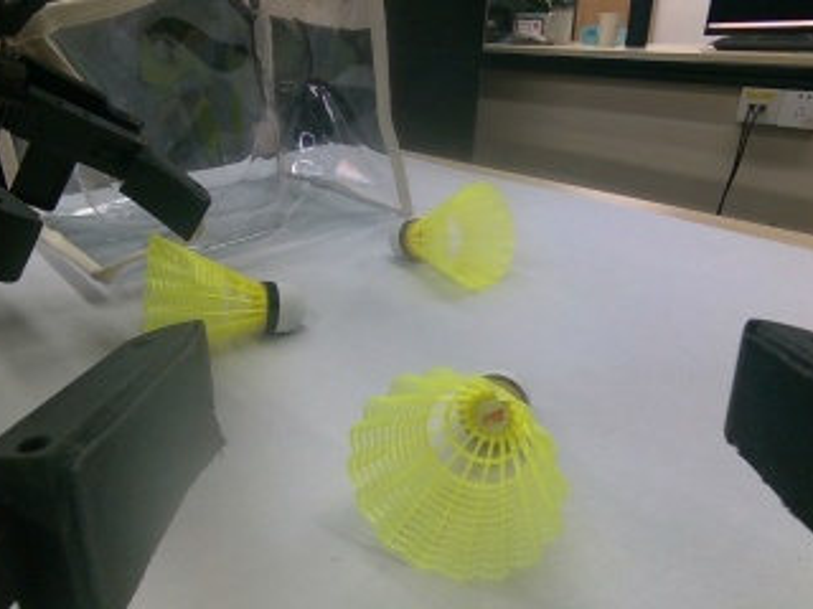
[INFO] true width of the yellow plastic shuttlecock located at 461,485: 2.5 inches.
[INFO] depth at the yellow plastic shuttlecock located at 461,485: 7.4 inches.
